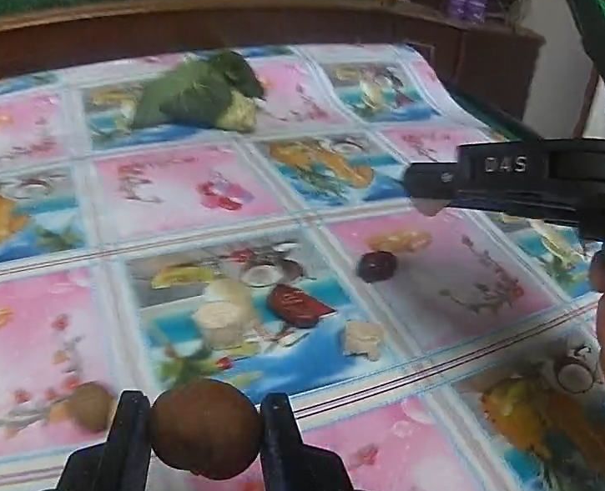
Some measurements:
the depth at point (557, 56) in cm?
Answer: 154.5 cm
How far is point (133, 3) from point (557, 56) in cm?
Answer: 136.5 cm
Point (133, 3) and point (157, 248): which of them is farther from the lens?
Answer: point (133, 3)
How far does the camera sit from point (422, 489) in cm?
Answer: 21.0 cm
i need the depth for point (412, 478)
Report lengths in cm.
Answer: 21.4 cm
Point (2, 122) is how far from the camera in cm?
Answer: 45.4 cm
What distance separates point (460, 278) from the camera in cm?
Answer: 34.2 cm
